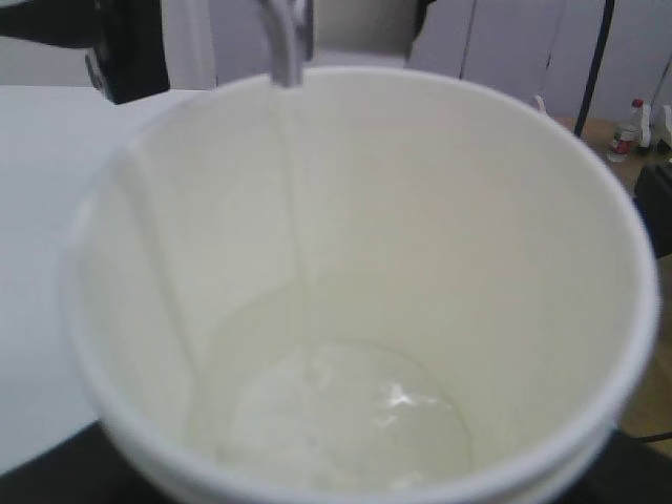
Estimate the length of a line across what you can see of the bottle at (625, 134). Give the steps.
True span ~ 19.7 cm
Opposite edges: (614, 162), (639, 100)
Span in pixels = sqrt((639 - 614)**2 + (162 - 100)**2) = 67 px
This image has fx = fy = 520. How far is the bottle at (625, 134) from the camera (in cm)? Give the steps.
Depth = focal length * true span / span in pixels = 520 * 19.7 / 67 = 152.9 cm
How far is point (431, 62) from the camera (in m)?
1.352
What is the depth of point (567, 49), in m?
1.343
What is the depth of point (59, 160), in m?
0.418
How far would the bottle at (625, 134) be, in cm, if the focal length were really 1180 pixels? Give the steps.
Depth = focal length * true span / span in pixels = 1180 * 19.7 / 67 = 347.0 cm
